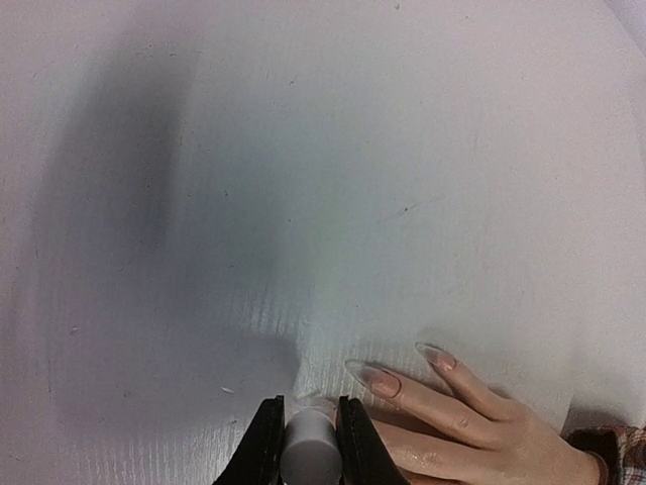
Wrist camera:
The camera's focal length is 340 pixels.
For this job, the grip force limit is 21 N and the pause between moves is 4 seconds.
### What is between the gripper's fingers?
A pale grey-white object with a rounded end is between them.

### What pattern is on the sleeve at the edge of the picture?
The sleeve has a plaid pattern.

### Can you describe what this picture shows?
A black gripper is at a pale, rounded object against a whitish surface, with a person's hand with long nails resting nearby.

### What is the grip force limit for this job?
The grip force limit is 21 N.

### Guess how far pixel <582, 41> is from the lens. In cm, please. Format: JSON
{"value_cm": 26.5}

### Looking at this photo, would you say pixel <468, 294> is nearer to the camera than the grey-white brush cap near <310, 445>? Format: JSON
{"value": false}

